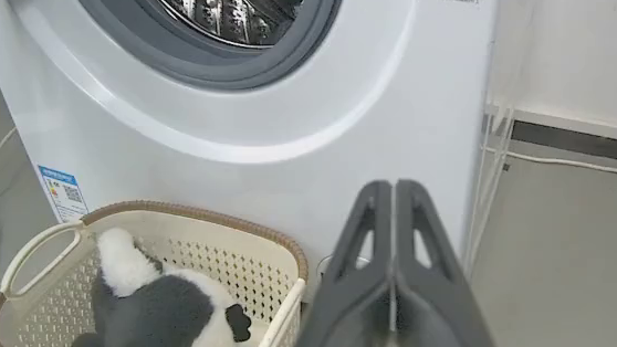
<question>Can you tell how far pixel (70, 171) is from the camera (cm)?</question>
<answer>77.2 centimeters.</answer>
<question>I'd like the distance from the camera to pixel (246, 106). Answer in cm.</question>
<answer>58.4 centimeters.</answer>
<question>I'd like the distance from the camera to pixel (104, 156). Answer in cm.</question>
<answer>71.6 centimeters.</answer>
